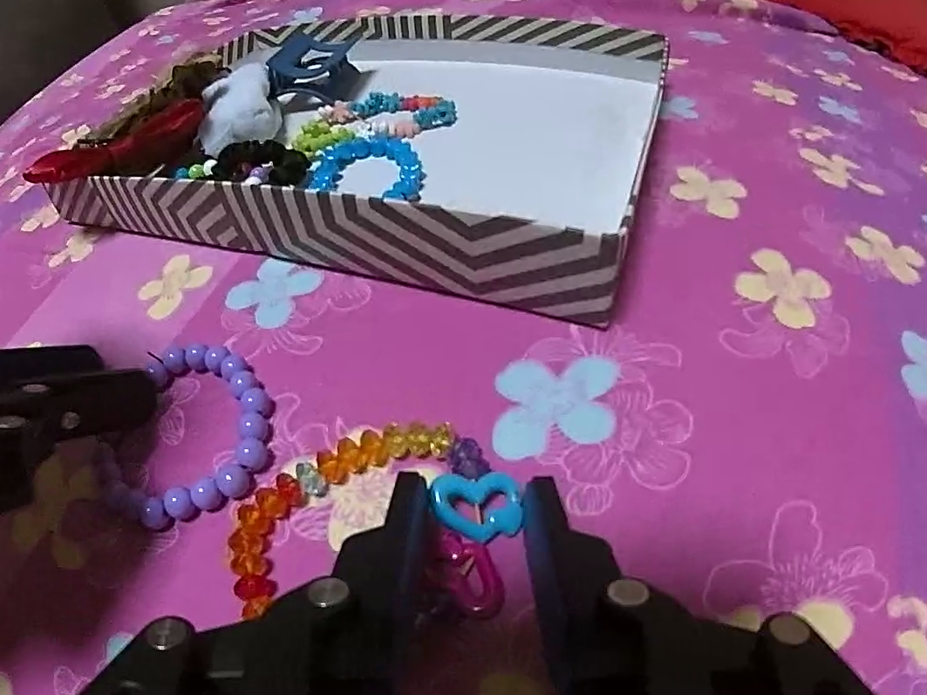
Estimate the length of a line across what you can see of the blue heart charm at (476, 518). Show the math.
Physical size ≈ 1.6 cm
Opposite edges: (475, 478), (477, 542)
Size in the image = √((477 - 475)² + (542 - 478)²) = 64 px
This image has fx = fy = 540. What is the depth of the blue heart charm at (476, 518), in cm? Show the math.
Depth = focal length × physical size / size in the image = 540 × 1.6 / 64 = 13.5 cm
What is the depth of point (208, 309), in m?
0.190
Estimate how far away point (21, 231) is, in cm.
27.1
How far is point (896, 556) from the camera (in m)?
0.103
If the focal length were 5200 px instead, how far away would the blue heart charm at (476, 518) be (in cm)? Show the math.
Depth = focal length × physical size / size in the image = 5200 × 1.6 / 64 = 130.0 cm
